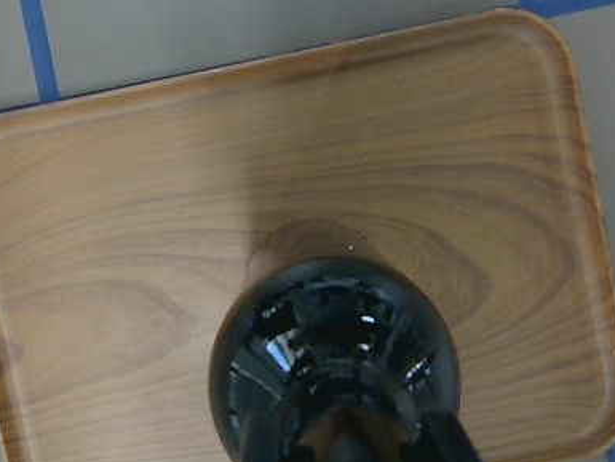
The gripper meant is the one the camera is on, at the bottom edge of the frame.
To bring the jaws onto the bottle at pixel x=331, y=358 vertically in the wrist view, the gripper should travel 13 millimetres up.
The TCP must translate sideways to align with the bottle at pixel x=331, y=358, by 3 millimetres to the left.
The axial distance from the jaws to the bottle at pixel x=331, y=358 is 26 millimetres.
